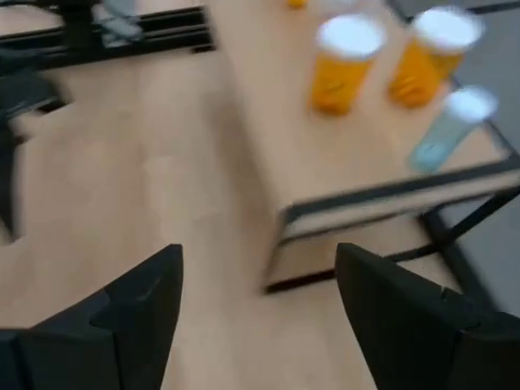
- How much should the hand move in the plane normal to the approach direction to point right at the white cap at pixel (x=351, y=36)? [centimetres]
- right 7.7 centimetres, up 7.5 centimetres
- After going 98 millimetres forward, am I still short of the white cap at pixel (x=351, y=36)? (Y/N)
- Y
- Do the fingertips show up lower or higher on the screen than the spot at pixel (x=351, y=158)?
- lower
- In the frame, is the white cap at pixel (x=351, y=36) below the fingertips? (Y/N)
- N
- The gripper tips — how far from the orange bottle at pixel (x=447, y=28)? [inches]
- 9.8 inches
